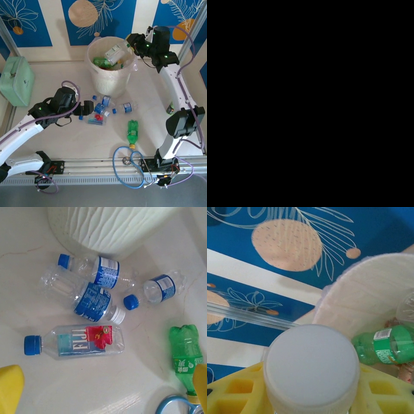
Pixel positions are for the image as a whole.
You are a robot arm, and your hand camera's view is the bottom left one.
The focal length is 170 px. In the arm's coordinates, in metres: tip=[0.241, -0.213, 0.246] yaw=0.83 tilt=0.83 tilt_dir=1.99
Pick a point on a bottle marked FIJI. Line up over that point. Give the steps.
Bottle marked FIJI: at (81, 341)
Spot straight below the gripper: (56, 365)
Error right in the picture ≈ 0.030 m
Error up in the picture ≈ 0.037 m
Picture right, in the arm's axes = (cos(yaw), sin(yaw)) = (cos(0.83), sin(0.83)) = (0.675, 0.738)
Picture up, in the arm's axes = (-sin(yaw), cos(yaw)) = (-0.738, 0.675)
Move = error right × picture right + error up × picture up = 0.030 × (0.675, 0.738) + 0.037 × (-0.738, 0.675) = (-0.007, 0.047) m
Goal = tip + move = (0.241, -0.213) + (-0.007, 0.047) = (0.234, -0.166) m
Distance to move = √((-0.007)² + 0.047²) = 0.048 m
Lined up before the move (within 0.02 m)? 0.048 ≥ 0.02, so no
